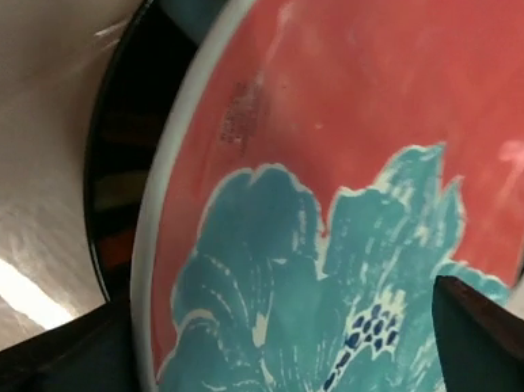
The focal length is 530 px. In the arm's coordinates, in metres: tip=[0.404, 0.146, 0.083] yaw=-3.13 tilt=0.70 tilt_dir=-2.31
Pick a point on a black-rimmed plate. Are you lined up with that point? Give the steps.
Black-rimmed plate: at (139, 126)
Spot straight below the gripper: (216, 207)
Error right in the image ≈ -0.030 m
Error up in the image ≈ 0.040 m
Image right, in the arm's axes = (cos(yaw), sin(yaw)) = (cos(-3.13), sin(-3.13)) = (-1.000, -0.012)
Image up, in the arm's axes = (-sin(yaw), cos(yaw)) = (0.012, -1.000)
Move = error right · image right + error up · image up = -0.030 · (-1.000, -0.012) + 0.040 · (0.012, -1.000) = (0.030, -0.040) m
Goal = tip + move = (0.404, 0.146) + (0.030, -0.040) = (0.434, 0.106) m
Length of the move = √(0.030² + (-0.040)²) = 0.050 m
Lined up (within 0.02 m)? 0.050 ≥ 0.02, so no
